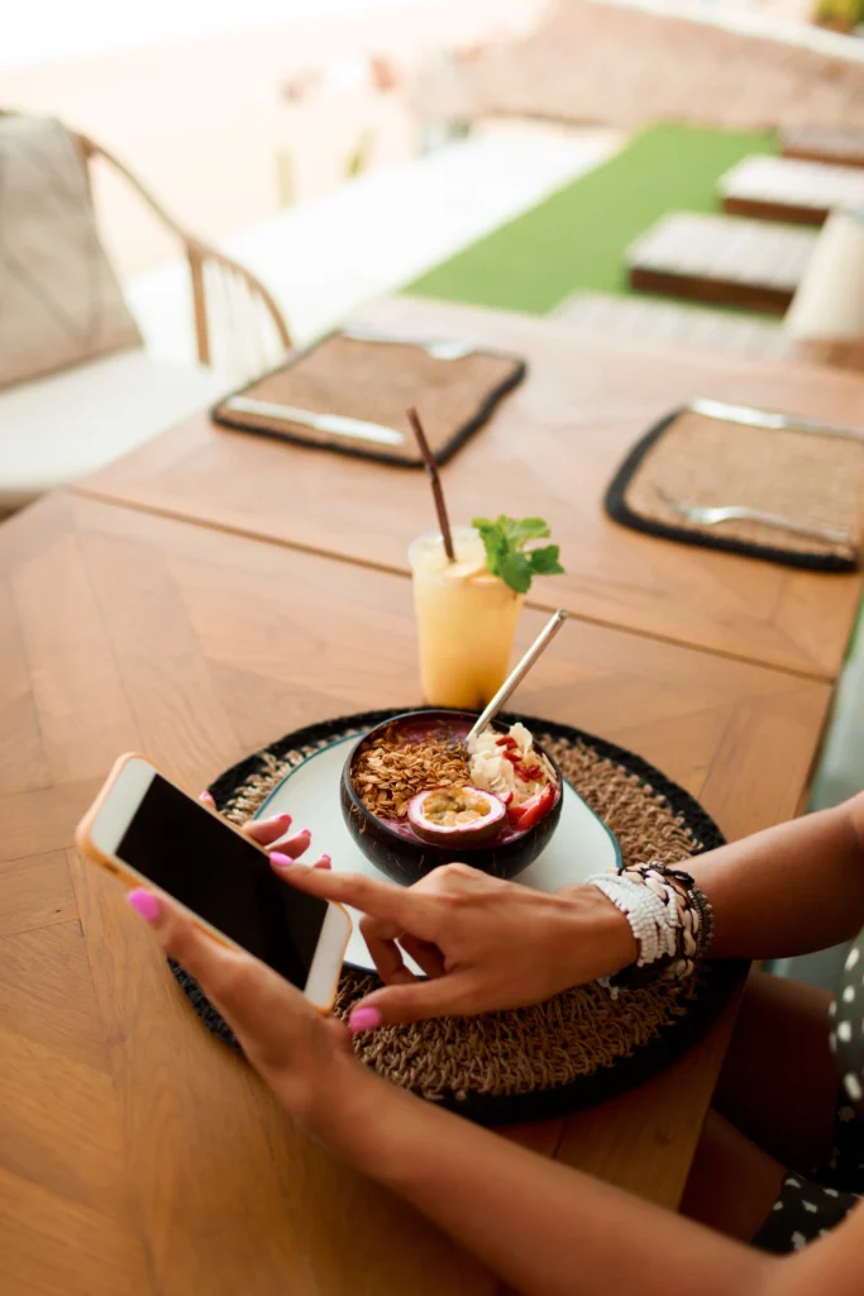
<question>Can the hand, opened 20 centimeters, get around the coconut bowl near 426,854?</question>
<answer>yes</answer>
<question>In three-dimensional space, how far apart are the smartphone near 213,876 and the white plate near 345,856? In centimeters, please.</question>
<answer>13.9 centimeters</answer>
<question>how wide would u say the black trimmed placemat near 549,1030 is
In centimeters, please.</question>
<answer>30.9 centimeters</answer>
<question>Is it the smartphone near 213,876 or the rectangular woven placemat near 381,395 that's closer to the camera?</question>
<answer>the smartphone</answer>
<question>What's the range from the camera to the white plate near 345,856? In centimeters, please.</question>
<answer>89.8 centimeters</answer>
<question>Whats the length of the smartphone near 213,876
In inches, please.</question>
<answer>6.3 inches</answer>
